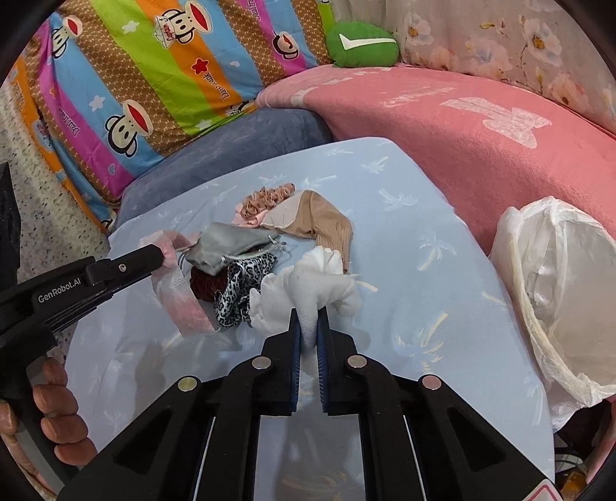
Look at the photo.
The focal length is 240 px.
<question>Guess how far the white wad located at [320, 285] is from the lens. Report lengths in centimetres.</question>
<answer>12.8 cm</answer>
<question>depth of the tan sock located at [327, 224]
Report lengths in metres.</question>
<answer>0.230 m</answer>
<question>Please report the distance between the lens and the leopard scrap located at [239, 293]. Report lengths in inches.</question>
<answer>8.1 in</answer>
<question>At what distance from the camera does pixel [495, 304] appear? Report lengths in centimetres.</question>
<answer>15.3 cm</answer>
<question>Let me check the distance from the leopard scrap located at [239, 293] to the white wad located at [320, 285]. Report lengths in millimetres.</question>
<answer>104 mm</answer>
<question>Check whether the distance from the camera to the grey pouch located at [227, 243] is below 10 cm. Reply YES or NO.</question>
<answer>NO</answer>
